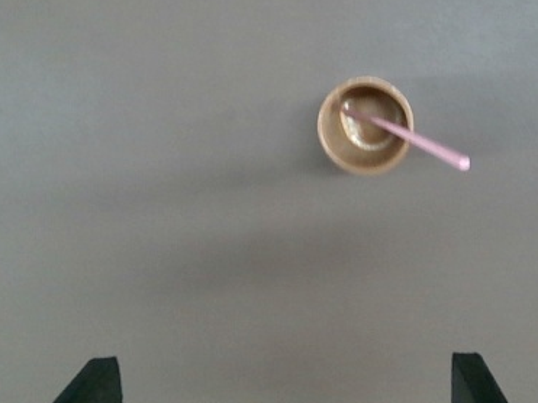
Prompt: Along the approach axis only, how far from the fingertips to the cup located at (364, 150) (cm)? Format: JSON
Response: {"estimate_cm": 41.2}

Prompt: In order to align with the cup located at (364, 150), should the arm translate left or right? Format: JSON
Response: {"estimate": "right"}

